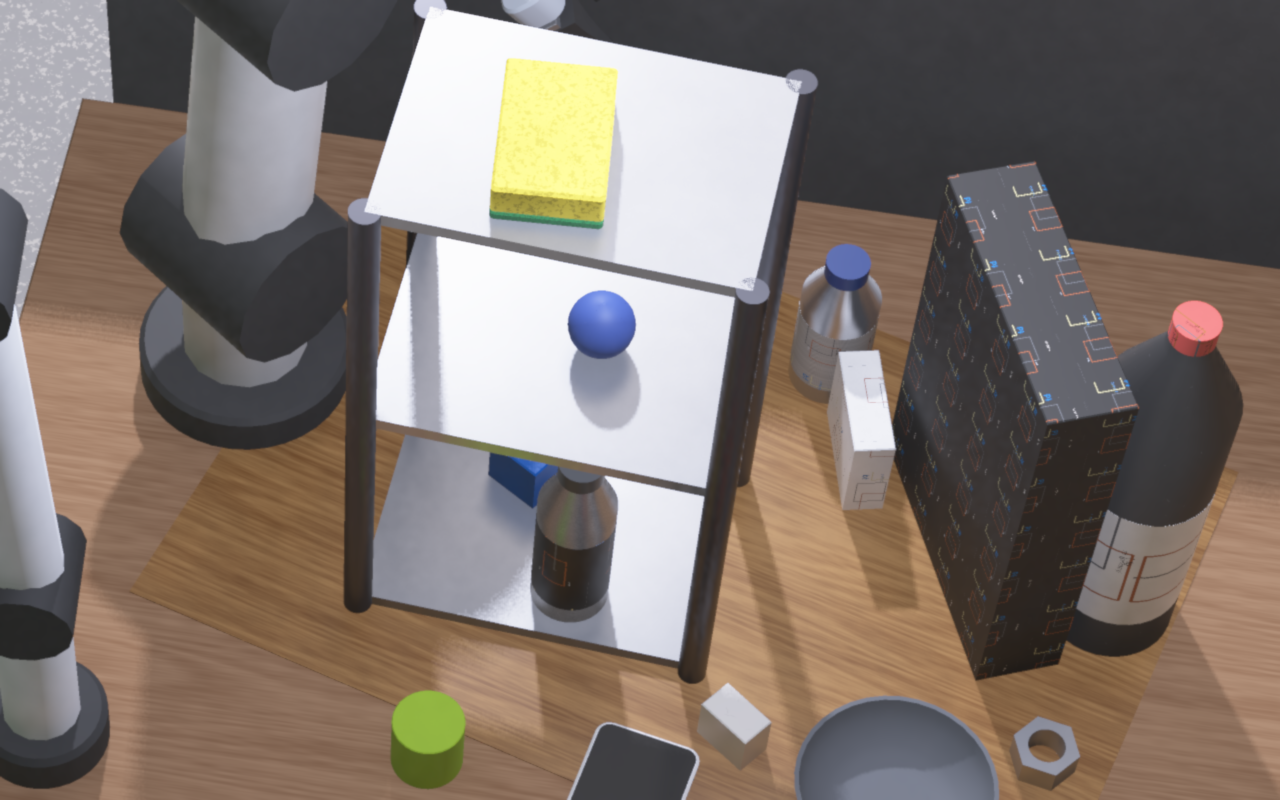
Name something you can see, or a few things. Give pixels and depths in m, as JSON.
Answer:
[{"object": "cylinder", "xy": [427, 739], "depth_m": 2.277}, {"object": "box", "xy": [1009, 419], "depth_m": 2.218}]

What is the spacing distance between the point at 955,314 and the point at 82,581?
0.598 metres

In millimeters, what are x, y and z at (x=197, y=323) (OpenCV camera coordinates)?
(-293, -51, 2399)

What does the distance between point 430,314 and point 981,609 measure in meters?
0.406

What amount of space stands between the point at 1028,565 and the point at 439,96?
1.597ft

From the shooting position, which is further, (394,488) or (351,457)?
(394,488)

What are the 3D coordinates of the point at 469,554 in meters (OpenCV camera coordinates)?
(-0.113, 0.102, 2.402)

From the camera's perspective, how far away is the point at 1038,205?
224.7 cm

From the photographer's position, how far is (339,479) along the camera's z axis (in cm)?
244.2

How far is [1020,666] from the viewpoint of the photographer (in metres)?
2.384

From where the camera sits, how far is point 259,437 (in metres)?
2.436

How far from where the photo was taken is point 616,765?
91.24 inches

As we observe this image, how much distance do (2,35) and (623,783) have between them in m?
1.530

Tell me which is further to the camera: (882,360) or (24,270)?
(24,270)

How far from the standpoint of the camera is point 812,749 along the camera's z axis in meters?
2.317

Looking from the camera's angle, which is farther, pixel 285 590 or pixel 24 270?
pixel 24 270

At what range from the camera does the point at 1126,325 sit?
2.569 metres

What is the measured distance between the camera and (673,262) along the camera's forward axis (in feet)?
6.728
